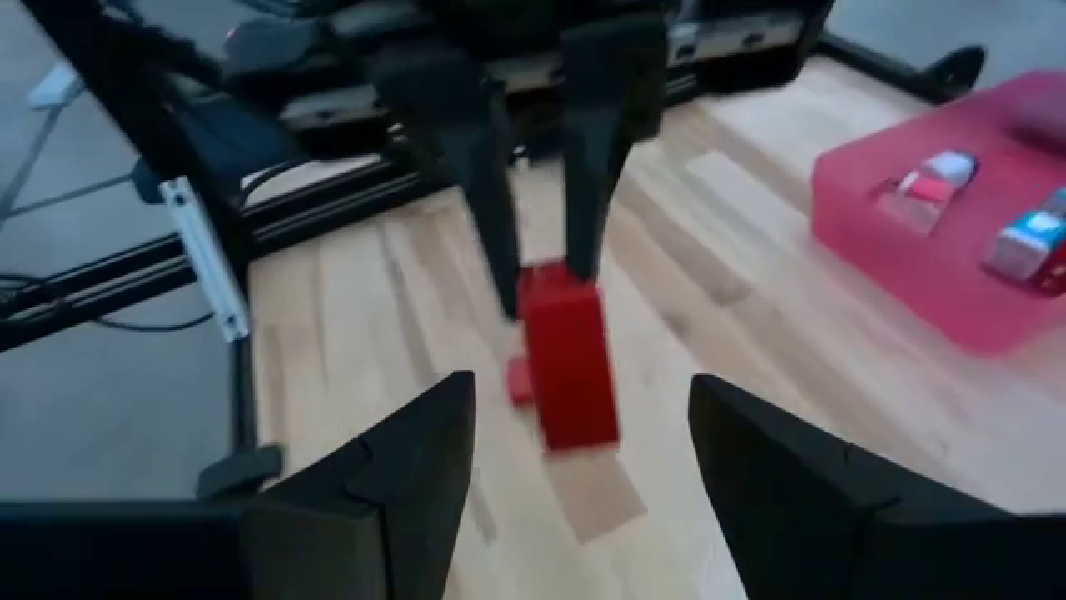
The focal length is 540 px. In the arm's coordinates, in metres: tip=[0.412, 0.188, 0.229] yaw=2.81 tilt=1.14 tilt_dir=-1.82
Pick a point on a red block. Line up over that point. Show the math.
Red block: pixel (567, 357)
Where the gripper would land: below the picture
Gap right in the picture ≈ -0.006 m
Gap up in the picture ≈ 0.032 m
Picture right, in the arm's axes = (cos(yaw), sin(yaw)) = (cos(2.81), sin(2.81)) = (-0.946, 0.326)
Picture up, in the arm's axes = (-sin(yaw), cos(yaw)) = (-0.326, -0.946)
Move = gap right × picture right + gap up × picture up = -0.006 × (-0.946, 0.326) + 0.032 × (-0.326, -0.946) = (-0.005, -0.032) m
New position = tip + move = (0.412, 0.188) + (-0.005, -0.032) = (0.407, 0.156) m
Length of the move = √((-0.005)² + (-0.032)²) = 0.032 m
Already lined up (within 0.02 m)? 0.032 ≥ 0.02, so no
